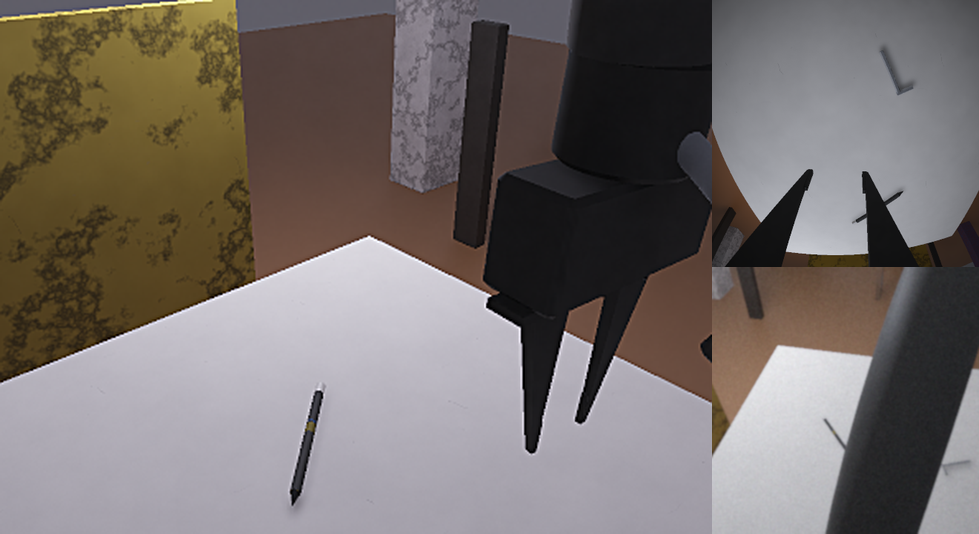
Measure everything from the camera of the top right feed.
Relative to the end effector, the pen at 886,202 falls on the right.
The lateral move that lines the hand up with the hex key at 893,77 is 6.0 centimetres right.
In the pointing direction, the distance still to close between the jaws and the pen at 886,202 is 9.4 centimetres.
Measured from the camera, the hex key at 893,77 is 18.4 centimetres away.
